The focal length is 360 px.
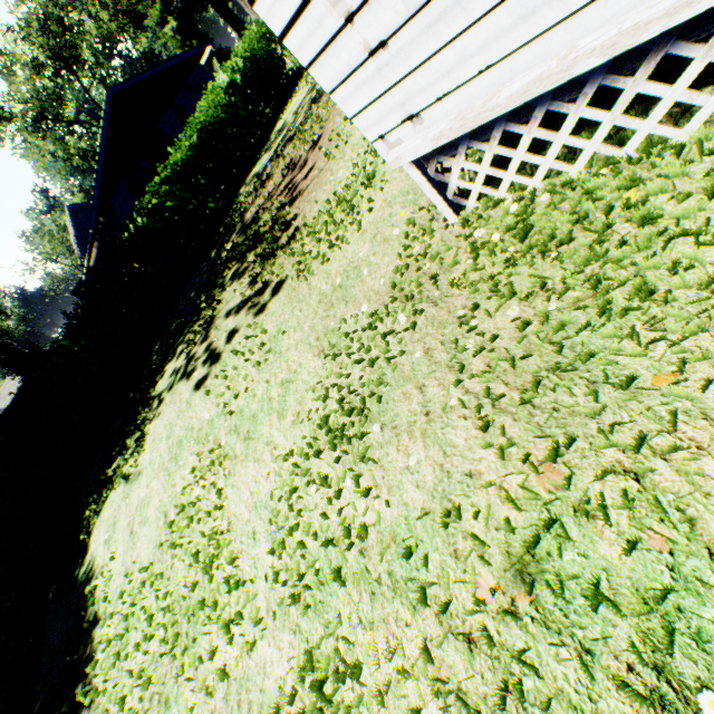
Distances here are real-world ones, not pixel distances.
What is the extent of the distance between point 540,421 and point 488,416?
32 centimetres

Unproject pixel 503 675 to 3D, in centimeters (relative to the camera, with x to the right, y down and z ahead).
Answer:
(66, 143, 161)

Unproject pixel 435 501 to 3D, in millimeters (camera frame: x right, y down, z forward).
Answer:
(497, 912, 2254)

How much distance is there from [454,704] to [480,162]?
4.12 meters

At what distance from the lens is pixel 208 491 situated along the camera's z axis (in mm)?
4480

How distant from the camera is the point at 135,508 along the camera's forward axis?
6.04 m

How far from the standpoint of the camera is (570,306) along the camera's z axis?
220 cm

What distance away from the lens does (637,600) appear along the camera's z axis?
1411 millimetres

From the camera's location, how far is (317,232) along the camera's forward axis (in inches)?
233

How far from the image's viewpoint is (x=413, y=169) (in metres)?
3.12

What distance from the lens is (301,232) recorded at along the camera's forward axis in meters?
6.52

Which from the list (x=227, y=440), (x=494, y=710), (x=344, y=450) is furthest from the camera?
(x=227, y=440)

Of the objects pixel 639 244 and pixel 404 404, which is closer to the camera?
pixel 639 244

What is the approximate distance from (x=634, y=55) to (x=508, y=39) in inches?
26.6

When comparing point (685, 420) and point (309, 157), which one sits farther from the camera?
point (309, 157)

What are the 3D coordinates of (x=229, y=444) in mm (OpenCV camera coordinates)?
(-1680, 1152, 4695)

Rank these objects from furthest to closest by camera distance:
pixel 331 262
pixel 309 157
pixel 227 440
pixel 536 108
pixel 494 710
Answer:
1. pixel 309 157
2. pixel 331 262
3. pixel 227 440
4. pixel 536 108
5. pixel 494 710

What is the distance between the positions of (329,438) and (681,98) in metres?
3.29

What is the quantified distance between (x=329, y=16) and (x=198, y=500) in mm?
4909

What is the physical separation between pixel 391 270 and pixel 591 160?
6.24 feet

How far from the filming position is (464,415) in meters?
2.41

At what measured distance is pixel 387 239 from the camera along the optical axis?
4355mm

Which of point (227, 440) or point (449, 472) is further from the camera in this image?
point (227, 440)
